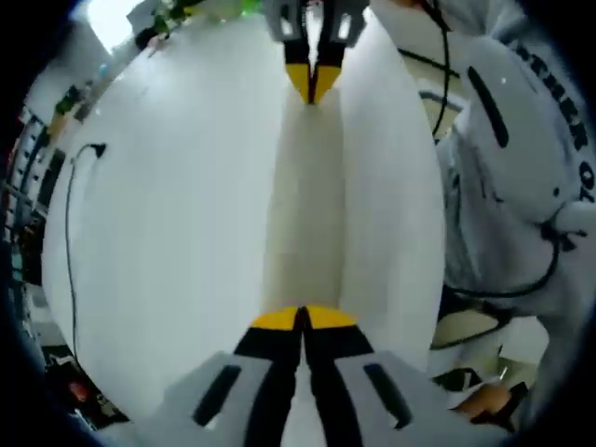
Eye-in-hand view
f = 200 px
From the camera, how far is point (248, 357) in cm?

6.0

If I'm looking through this camera, how far away is point (387, 299) in cm?

14.8

Order point (429, 144) and point (172, 348) by distance to the camera: which is closest?

point (172, 348)

depth of point (287, 63)
Report lengths in cm.

12.0

How much distance separates the camera from point (443, 221) in cm?

16.3

So how far away from us is point (388, 83) in this picture in cm?

21.5

what is distance between point (388, 83) and point (287, 63)
Report lengths in cm.

18.5

